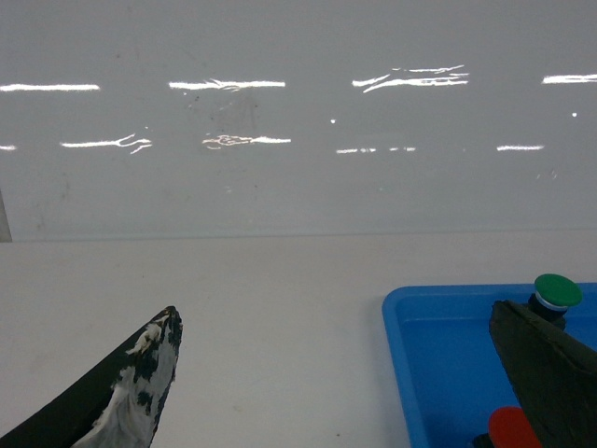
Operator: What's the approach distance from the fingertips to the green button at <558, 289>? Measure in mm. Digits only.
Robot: 194
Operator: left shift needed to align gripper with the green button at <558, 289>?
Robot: no
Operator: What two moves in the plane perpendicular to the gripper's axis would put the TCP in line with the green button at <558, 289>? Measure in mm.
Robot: right by 225 / down by 153
